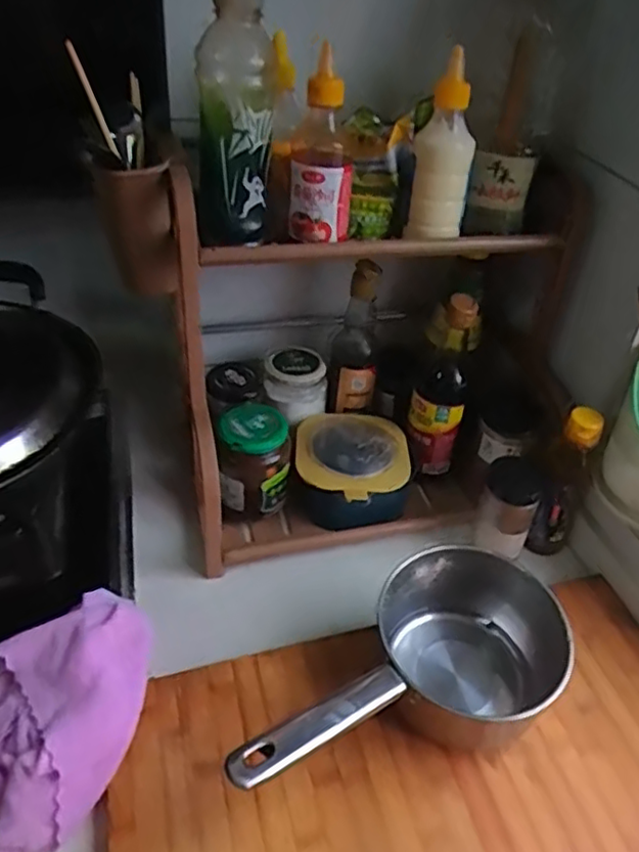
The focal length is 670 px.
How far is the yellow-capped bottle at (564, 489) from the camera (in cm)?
68.3
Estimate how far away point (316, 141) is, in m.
0.583
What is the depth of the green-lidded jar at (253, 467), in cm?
65.2
